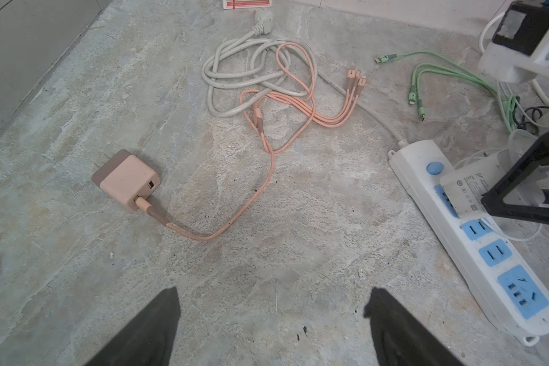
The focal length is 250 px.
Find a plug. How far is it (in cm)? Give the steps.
Location: (126, 178)
Endpoints: (107, 161), (147, 197)
Apparent span = √((147 - 107)² + (197 - 161)²) = 54 px
Real span ≈ 5.1 cm
Distance from the camera = focal length × real span / apparent span = 250 × 5.1 / 54 = 23.6 cm
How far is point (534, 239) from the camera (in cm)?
28.4
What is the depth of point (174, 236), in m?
0.247
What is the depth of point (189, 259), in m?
0.238
